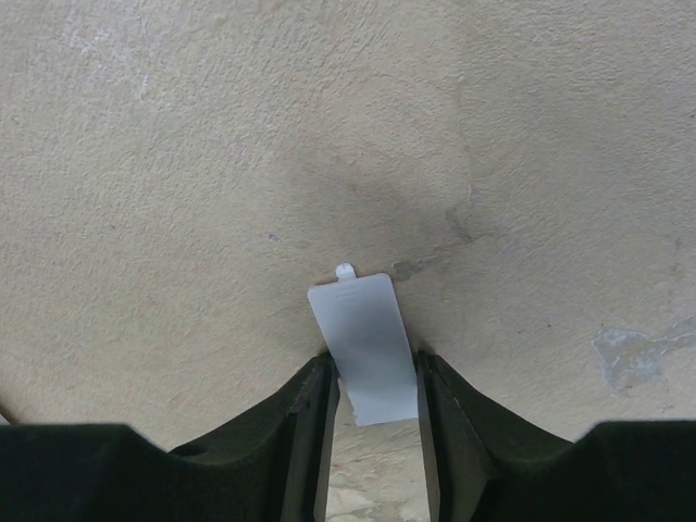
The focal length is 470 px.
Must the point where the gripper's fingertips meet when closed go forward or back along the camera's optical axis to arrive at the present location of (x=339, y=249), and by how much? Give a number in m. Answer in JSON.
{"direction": "back", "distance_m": 0.021}

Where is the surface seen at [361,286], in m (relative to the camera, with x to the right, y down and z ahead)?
(0.004, 0.007, 0.132)

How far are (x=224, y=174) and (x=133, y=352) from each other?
7.2 cm

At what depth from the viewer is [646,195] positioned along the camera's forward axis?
11.2 centimetres

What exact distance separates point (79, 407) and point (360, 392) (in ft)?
0.326

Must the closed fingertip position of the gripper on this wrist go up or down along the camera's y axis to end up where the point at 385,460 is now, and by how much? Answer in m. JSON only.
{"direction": "down", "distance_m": 0.048}

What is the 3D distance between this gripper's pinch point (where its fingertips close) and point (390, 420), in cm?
3.1

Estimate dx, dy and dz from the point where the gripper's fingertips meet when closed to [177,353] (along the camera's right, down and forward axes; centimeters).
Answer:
(-6.3, 0.1, 0.5)

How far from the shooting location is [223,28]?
99 mm

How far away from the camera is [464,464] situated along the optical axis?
0.215 feet

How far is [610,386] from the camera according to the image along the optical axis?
0.496 feet

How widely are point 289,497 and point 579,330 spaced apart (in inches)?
4.15

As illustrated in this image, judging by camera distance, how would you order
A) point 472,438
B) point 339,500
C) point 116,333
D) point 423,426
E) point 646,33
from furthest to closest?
point 339,500 → point 116,333 → point 423,426 → point 646,33 → point 472,438

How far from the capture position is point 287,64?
102mm

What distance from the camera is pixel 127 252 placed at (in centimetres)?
13.2

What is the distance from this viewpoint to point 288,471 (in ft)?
0.225

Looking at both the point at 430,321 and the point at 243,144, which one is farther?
the point at 430,321

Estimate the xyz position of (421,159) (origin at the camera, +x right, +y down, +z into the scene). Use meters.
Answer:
(0.018, -0.024, 0.111)

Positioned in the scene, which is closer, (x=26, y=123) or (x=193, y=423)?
(x=26, y=123)

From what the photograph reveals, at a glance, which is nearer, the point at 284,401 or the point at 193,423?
the point at 284,401

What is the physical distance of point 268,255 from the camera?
12.9 centimetres

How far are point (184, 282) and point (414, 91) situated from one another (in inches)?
3.20

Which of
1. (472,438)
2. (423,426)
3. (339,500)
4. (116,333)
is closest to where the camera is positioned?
(472,438)

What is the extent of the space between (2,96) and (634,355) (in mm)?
183

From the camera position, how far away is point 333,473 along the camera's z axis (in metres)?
0.186

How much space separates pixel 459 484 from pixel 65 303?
0.411 feet

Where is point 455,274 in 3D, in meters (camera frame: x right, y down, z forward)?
(0.030, 0.004, 0.129)
